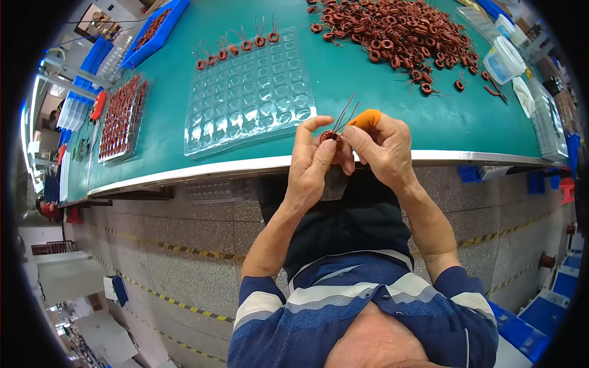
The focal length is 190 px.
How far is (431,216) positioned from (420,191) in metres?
0.06

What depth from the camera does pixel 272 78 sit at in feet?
1.10

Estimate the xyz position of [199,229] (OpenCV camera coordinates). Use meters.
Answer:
(-0.683, 0.268, 1.108)

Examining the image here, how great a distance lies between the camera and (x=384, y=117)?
0.618 ft

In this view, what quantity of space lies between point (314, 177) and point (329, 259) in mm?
244

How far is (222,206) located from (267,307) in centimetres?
97.1

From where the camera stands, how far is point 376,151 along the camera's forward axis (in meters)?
0.20

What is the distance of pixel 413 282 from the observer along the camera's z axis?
23.4 cm

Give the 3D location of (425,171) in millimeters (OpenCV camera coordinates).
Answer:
(742, -110, 962)

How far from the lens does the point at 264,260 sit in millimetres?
323

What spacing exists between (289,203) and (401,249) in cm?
36.4

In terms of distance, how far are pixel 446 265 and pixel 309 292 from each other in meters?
0.26

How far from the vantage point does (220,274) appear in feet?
3.54

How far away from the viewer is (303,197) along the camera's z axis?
0.24 meters

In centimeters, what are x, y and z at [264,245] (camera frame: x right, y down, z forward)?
(-6.5, 9.6, 31.1)

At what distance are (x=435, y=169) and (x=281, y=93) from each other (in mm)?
1069

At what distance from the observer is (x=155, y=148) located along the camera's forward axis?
38.1 centimetres

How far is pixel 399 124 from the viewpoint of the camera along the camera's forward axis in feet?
0.61
